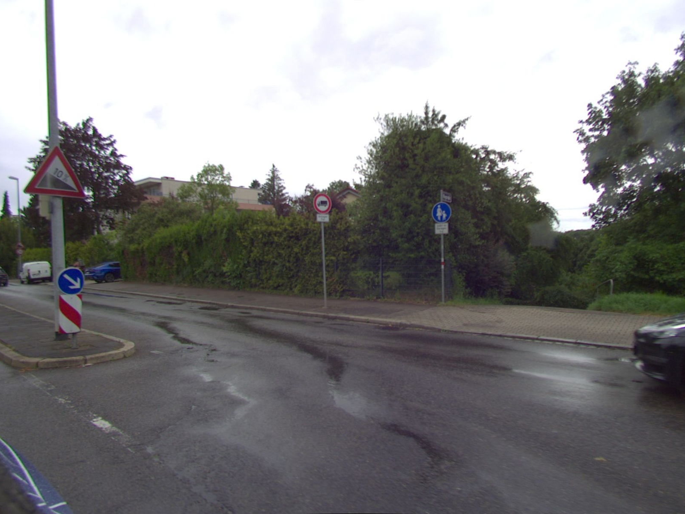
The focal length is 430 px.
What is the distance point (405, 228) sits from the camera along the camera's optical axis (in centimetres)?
1321

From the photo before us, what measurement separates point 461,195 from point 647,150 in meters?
10.4

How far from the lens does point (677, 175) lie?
61.6ft

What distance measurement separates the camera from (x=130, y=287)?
2517 cm

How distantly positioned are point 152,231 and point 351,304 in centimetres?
1872

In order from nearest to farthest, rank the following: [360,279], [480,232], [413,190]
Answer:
[413,190]
[360,279]
[480,232]

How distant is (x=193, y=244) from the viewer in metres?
21.3

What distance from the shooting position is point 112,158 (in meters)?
42.9

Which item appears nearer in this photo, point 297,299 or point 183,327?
point 297,299

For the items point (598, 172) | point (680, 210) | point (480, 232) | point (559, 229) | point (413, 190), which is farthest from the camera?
point (559, 229)

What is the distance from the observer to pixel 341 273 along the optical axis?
1465 centimetres

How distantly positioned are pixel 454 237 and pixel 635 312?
5.79 metres

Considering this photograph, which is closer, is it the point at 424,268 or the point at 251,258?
the point at 424,268

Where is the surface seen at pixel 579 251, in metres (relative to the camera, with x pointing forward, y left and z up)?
(26.86, -15.27, 0.35)

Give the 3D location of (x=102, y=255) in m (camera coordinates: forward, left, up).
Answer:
(37.45, 20.51, 0.09)

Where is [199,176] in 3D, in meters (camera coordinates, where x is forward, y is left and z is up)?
(43.76, 14.35, 7.89)

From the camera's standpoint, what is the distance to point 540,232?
26.7 m

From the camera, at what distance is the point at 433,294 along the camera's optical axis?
13510 mm

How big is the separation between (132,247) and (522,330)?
24.5 meters

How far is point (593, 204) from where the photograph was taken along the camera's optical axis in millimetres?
21320

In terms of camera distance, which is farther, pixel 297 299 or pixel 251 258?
pixel 251 258

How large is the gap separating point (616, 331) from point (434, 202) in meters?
6.48

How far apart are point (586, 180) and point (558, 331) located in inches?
753
